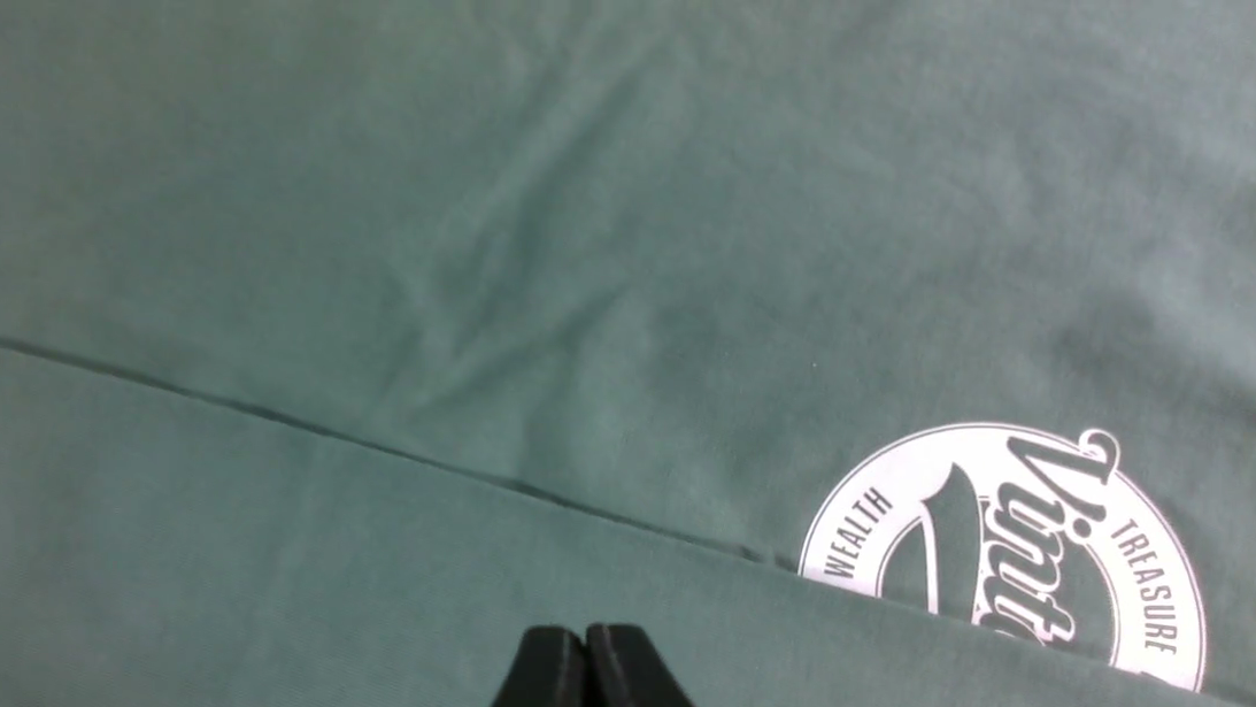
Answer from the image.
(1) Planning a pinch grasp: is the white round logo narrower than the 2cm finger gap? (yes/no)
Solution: No.
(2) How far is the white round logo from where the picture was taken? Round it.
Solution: 22cm.
